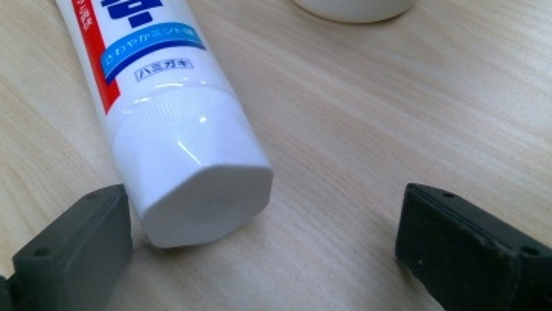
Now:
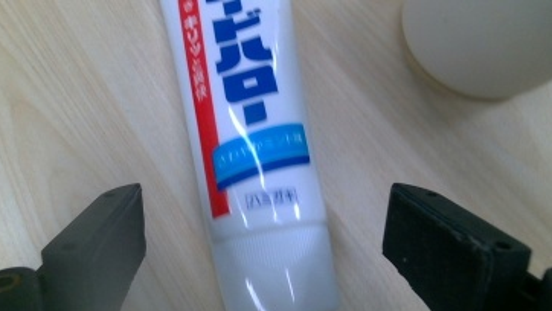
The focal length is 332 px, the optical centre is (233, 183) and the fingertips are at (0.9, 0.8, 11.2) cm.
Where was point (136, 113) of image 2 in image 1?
[38, 94]
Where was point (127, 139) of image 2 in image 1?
[28, 117]
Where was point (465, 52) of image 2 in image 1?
out of view
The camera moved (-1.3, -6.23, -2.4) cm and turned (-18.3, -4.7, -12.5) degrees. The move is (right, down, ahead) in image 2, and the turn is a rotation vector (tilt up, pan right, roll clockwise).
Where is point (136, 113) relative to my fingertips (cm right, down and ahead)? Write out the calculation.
In image 1: (38, 94)
Lens distortion: small
Without the rotation = (38, 94) rotated by (18.3, 4.7, 12.5) degrees = (82, -73)
Parallax in y = -73 - 113 = -186 px
Pixels from centre = -73 - 183 = -256 px
Depth = (focal length · move down - pixels from centre · move ahead) / parallax = (332 · (-6.23) - (-256) · (-2.4)) / (-186) = (-2068.36 - 614.4) / (-186) = -2682.76 / (-186) = 14.4 cm
Right of the camera = (x - centre x) · depth / focal length = (136 - 233) · 14.4 / 332 = -4.2 cm
Down from the camera = (y - centre y) · depth / focal length = (113 - 183) · 14.4 / 332 = -3.0 cm
From the fingertips = (right, down, depth) - fingertips = (-4.2, -3.0, 14.4) - (0.9, 0.8, 11.2) = (-5.1, -3.8, 3.2) cm
If I closed now, would that point be between the fingertips? no
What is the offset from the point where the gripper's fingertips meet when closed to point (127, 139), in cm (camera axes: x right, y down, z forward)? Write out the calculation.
In image 1: (28, 117)
Lens distortion: small
Without the rotation = (28, 117) rotated by (18.3, 4.7, 12.5) degrees = (70, -45)
Parallax in y = -45 - 139 = -184 px
Pixels from centre = -45 - 183 = -228 px
Depth = (focal length · move down - pixels from centre · move ahead) / parallax = (332 · (-6.23) - (-228) · (-2.4)) / (-184) = (-2068.36 - 547.2) / (-184) = -2615.56 / (-184) = 14.2 cm
Right of the camera = (x - centre x) · depth / focal length = (127 - 233) · 14.2 / 332 = -4.5 cm
Down from the camera = (y - centre y) · depth / focal length = (139 - 183) · 14.2 / 332 = -1.9 cm
From the fingertips = (right, down, depth) - fingertips = (-4.5, -1.9, 14.2) - (0.9, 0.8, 11.2) = (-5.4, -2.7, 3.0) cm
If I closed now, would that point be between the fingertips? no
